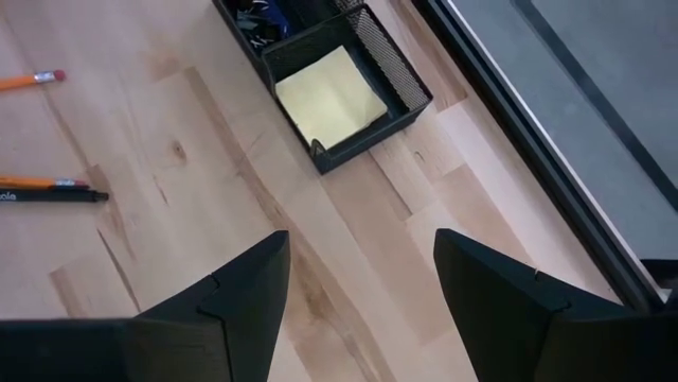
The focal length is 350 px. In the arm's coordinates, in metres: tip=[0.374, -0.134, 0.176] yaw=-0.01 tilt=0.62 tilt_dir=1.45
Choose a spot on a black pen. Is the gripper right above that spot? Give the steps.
Black pen: pixel (55, 194)
Spot straight below the gripper: (333, 269)
Gap right in the image: about -0.223 m
Gap up in the image: about 0.055 m
Image right, in the arm's axes = (cos(yaw), sin(yaw)) = (cos(-0.01), sin(-0.01)) = (1.000, -0.010)
Image up, in the arm's axes = (-sin(yaw), cos(yaw)) = (0.010, 1.000)
Move = gap right * image right + gap up * image up = -0.223 * (1.000, -0.010) + 0.055 * (0.010, 1.000) = (-0.222, 0.057) m
New position = tip + move = (0.374, -0.134) + (-0.222, 0.057) = (0.152, -0.077) m
Distance to move = sqrt((-0.222)^2 + 0.057^2) = 0.229 m
Lined up (within 0.02 m)? 0.229 >= 0.02, so no
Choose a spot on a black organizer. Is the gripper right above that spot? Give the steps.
Black organizer: pixel (331, 24)
Spot straight below the gripper: (333, 269)
Gap right in the image: about -0.007 m
Gap up in the image: about 0.205 m
Image right, in the arm's axes = (cos(yaw), sin(yaw)) = (cos(-0.01), sin(-0.01)) = (1.000, -0.010)
Image up, in the arm's axes = (-sin(yaw), cos(yaw)) = (0.010, 1.000)
Move = gap right * image right + gap up * image up = -0.007 * (1.000, -0.010) + 0.205 * (0.010, 1.000) = (-0.005, 0.205) m
New position = tip + move = (0.374, -0.134) + (-0.005, 0.205) = (0.369, 0.071) m
Distance to move = sqrt((-0.005)^2 + 0.205^2) = 0.205 m
Lined up (within 0.02 m)? 0.205 >= 0.02, so no
